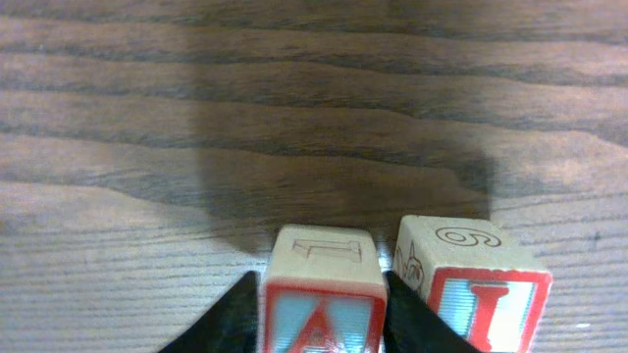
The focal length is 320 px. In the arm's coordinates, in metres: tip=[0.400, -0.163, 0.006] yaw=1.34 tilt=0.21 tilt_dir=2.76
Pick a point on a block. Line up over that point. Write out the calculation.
Block: at (481, 279)
Spot straight below the gripper: (313, 289)
Gap right in the image ≈ 0.039 m
Gap up in the image ≈ 0.015 m
Image right, in the arm's axes = (cos(yaw), sin(yaw)) = (cos(1.34), sin(1.34)) = (0.229, 0.973)
Image up, in the arm's axes = (-sin(yaw), cos(yaw)) = (-0.973, 0.229)
Move = gap right × image right + gap up × image up = 0.039 × (0.229, 0.973) + 0.015 × (-0.973, 0.229) = (-0.006, 0.041) m
Target = tip + move = (0.400, -0.163) + (-0.006, 0.041) = (0.394, -0.122) m
Length of the move = √((-0.006)² + 0.041²) = 0.041 m
Lined up before moving (within 0.02 m)? 0.041 ≥ 0.02, so no
